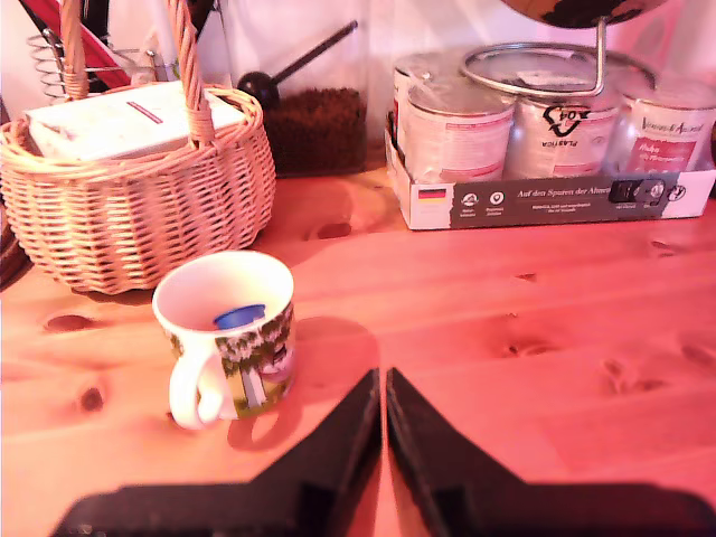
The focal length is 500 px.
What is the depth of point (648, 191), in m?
0.503
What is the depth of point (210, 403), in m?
0.298
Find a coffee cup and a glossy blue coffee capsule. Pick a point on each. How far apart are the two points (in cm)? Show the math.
Coffee cup: at (237, 368), depth ≈ 29.2 cm
Glossy blue coffee capsule: at (237, 316), depth ≈ 33.8 cm
Difference across the image ≈ 2.9 cm
Depth difference = 33.8 - 29.2 = 4.6 cm
Distance = √(difference across the image² + depth difference²) = √(2.9² + 4.6²) = 5.4 cm
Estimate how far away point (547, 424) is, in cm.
32.3
